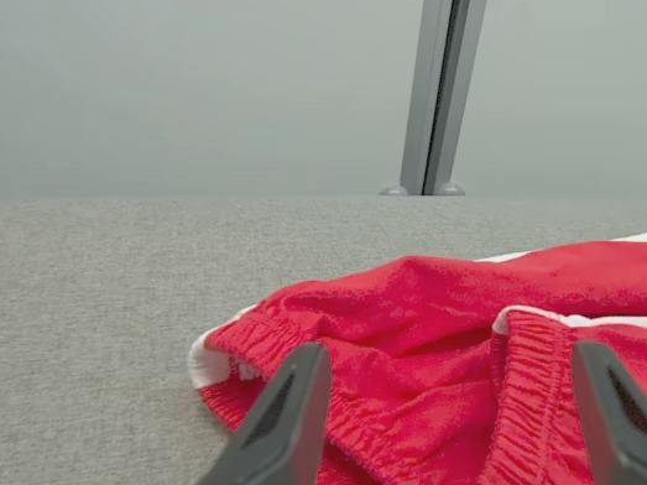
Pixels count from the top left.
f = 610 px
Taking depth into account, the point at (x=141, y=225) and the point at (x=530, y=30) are 49.2 centimeters apart.
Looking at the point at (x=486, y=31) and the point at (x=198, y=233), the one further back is the point at (x=486, y=31).
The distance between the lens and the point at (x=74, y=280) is 29.0 centimeters.
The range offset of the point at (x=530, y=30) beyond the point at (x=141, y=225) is 31.1 centimeters.
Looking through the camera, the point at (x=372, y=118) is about 66.1 centimeters away.
